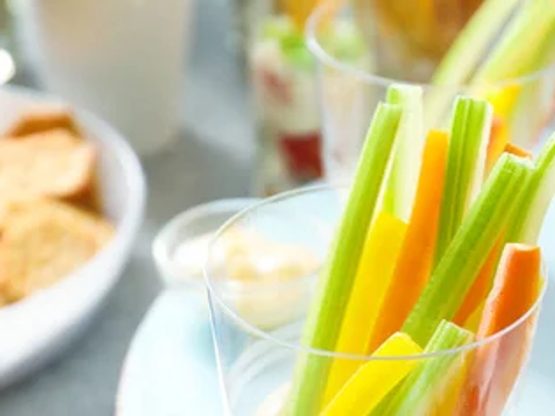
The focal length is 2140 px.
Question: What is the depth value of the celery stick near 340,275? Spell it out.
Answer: Forty-nine centimetres

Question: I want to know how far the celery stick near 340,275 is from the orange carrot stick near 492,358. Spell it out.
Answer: Four centimetres

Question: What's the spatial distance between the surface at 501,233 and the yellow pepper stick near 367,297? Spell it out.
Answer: Four centimetres

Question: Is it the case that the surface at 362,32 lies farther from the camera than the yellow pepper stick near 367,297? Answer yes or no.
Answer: Yes

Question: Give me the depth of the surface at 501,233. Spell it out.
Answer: Forty-seven centimetres

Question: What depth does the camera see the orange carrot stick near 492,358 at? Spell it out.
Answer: Forty-seven centimetres

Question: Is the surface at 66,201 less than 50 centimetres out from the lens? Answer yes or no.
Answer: No

